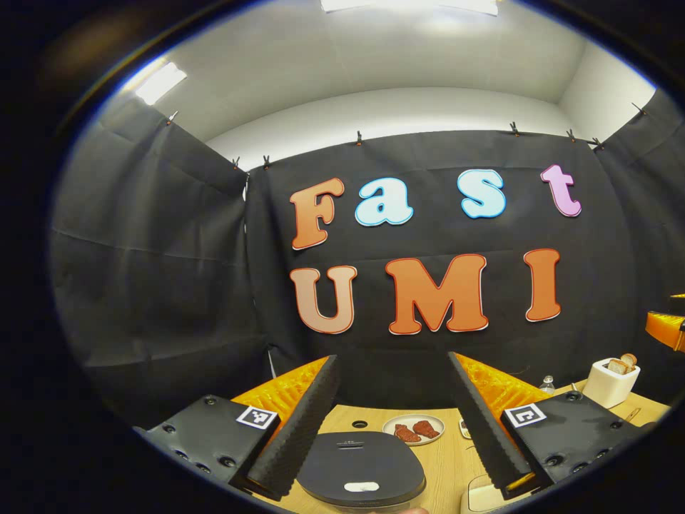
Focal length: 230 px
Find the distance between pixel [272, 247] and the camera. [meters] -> 1.109 m.
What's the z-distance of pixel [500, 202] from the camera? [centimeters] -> It's about 67.1 cm away.
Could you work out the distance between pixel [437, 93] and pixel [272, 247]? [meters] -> It comes to 1.548 m.
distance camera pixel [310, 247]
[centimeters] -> 100.7 cm from the camera.
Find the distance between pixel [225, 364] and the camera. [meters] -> Approximately 0.752 m.
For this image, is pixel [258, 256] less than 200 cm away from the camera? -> yes
